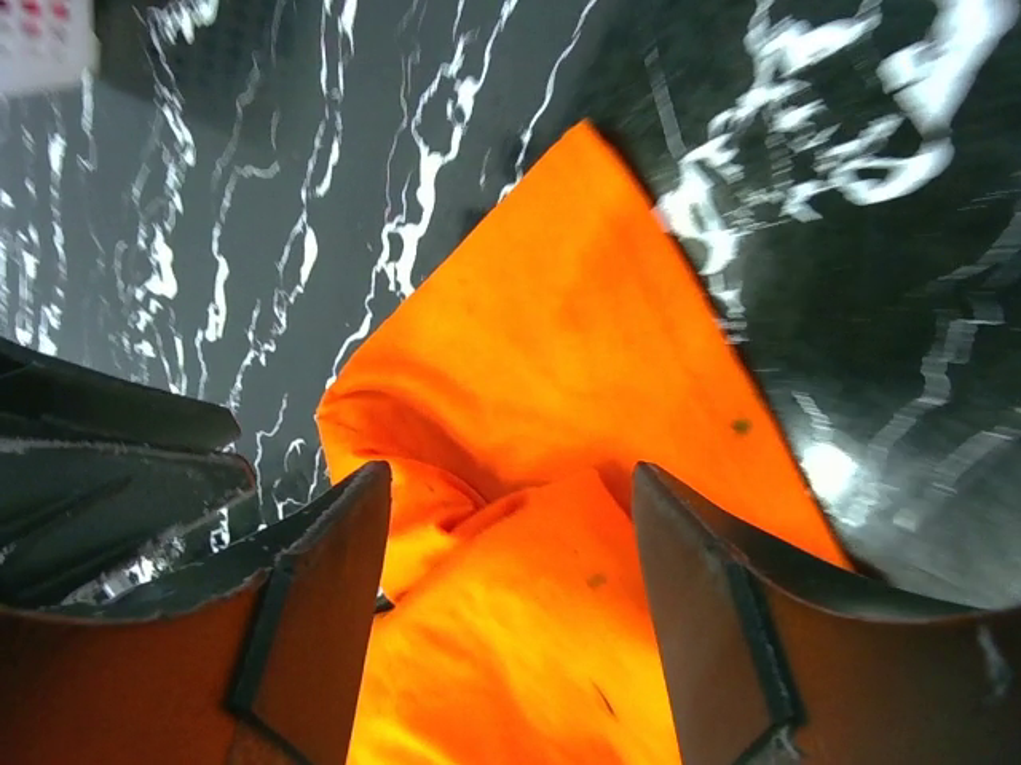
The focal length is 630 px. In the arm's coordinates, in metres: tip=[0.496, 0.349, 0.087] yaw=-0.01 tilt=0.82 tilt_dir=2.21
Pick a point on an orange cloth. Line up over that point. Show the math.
Orange cloth: pixel (562, 357)
Where the gripper would land: (628, 403)
Gap right in the picture: about -0.025 m
Gap up in the picture: about 0.013 m
Picture right, in the arm's axes = (cos(yaw), sin(yaw)) = (cos(-0.01), sin(-0.01)) = (1.000, -0.010)
Picture up, in the arm's axes = (-sin(yaw), cos(yaw)) = (0.010, 1.000)
Move = gap right * picture right + gap up * picture up = -0.025 * (1.000, -0.010) + 0.013 * (0.010, 1.000) = (-0.025, 0.013) m
Target = tip + move = (0.496, 0.349) + (-0.025, 0.013) = (0.471, 0.362) m
Length of the move = sqrt((-0.025)^2 + 0.013^2) = 0.028 m
Lined up before the move (within 0.02 m)? 0.028 >= 0.02, so no
